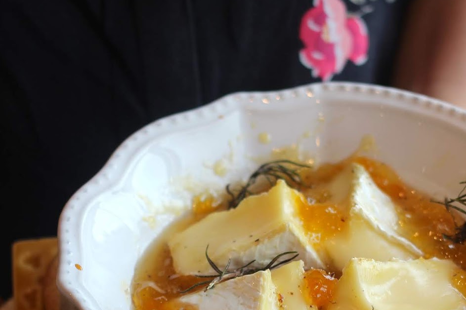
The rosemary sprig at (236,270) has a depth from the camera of 35.7 centimeters.
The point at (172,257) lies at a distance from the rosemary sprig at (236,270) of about 2.8 centimeters.
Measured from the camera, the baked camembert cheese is 34.1 centimeters away.
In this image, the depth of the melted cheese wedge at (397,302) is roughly 32.7 centimeters.
